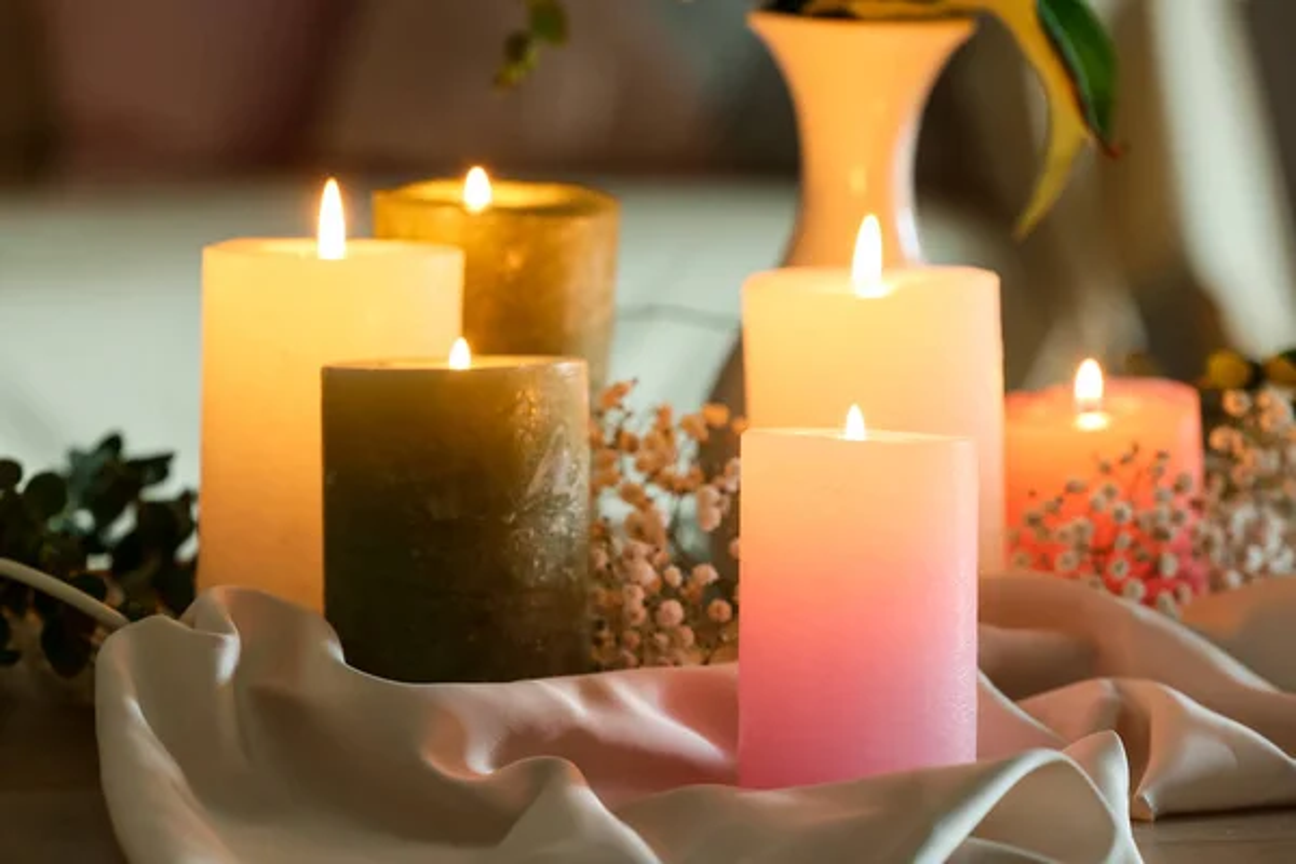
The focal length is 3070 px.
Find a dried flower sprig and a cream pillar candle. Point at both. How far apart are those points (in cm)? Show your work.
Dried flower sprig: pixel (662, 536), depth ≈ 87.4 cm
Cream pillar candle: pixel (281, 385), depth ≈ 88.4 cm
Offset across the image ≈ 11.8 cm
Depth offset = 88.4 − 87.4 = 1.0 cm
Straight-line distance = √(offset across the image² + depth offset²) = √(11.8² + 1.0²) = 11.8 cm
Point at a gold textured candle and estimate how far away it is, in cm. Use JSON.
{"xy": [521, 260], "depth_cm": 91.9}
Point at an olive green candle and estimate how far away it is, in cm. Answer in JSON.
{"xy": [459, 517], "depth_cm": 81.4}
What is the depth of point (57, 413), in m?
1.128
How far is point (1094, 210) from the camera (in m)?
1.300
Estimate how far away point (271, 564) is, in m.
0.887
